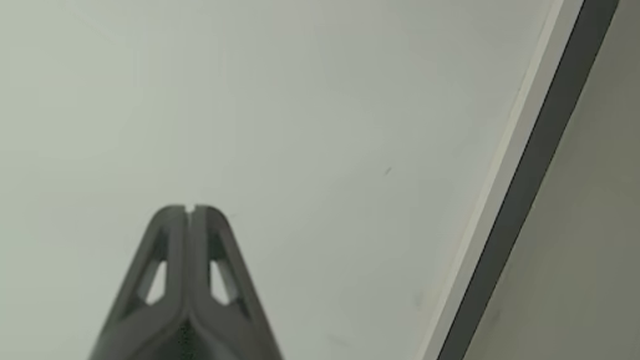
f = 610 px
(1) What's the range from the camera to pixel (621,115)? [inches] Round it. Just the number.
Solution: 28
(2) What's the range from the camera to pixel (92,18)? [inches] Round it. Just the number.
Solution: 23
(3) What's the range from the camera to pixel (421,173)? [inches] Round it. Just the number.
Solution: 30
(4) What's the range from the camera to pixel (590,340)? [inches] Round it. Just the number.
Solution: 28
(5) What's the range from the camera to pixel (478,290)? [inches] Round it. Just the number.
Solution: 34
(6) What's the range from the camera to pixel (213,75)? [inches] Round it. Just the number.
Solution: 25
